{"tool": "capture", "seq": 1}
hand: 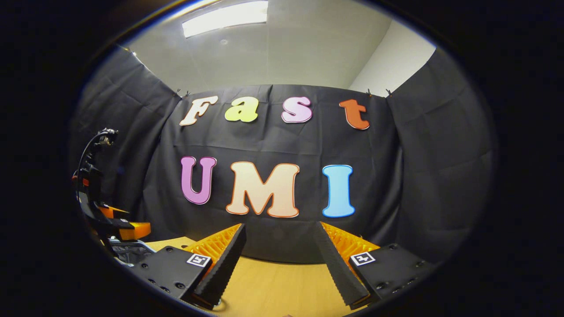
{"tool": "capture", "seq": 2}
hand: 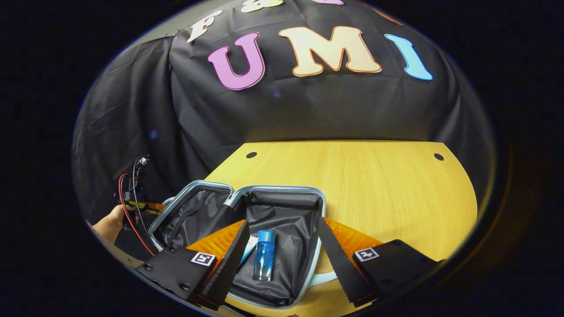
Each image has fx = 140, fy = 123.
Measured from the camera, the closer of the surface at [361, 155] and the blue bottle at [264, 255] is the blue bottle at [264, 255].
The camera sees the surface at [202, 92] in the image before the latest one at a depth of 102.7 cm.
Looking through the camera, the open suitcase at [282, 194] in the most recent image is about 32.4 cm away.
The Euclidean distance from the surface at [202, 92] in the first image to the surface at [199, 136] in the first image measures 62.1 cm.
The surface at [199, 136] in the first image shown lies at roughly 82.1 cm from the camera.
